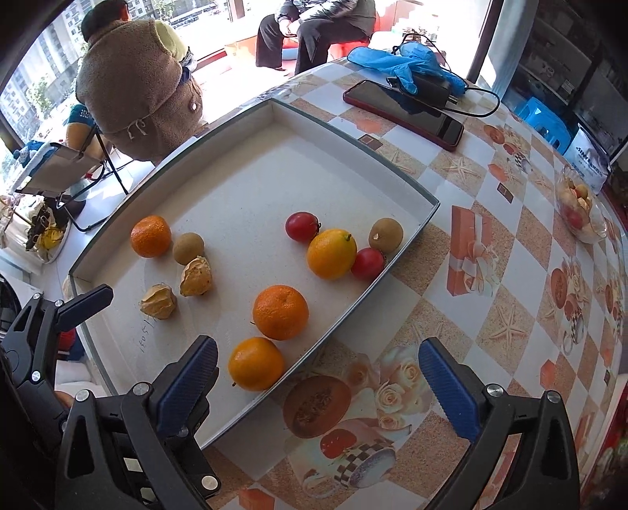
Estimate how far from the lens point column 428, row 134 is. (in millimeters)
235
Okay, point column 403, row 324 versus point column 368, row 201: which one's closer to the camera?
point column 403, row 324
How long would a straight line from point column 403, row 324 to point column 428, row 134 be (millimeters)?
223
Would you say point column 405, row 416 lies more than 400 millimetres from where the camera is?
No
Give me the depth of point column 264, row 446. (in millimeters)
139
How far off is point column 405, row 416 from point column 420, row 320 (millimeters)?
75
